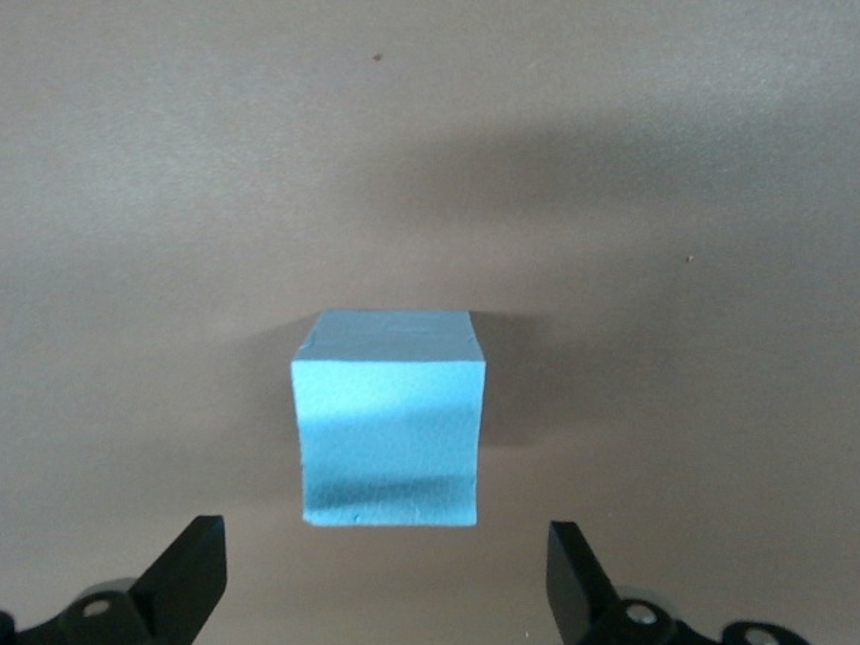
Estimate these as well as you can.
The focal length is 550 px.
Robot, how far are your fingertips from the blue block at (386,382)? 51 millimeters
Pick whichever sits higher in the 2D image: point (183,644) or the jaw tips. the jaw tips
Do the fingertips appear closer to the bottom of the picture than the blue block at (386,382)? yes
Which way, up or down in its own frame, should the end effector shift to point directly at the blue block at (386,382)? up
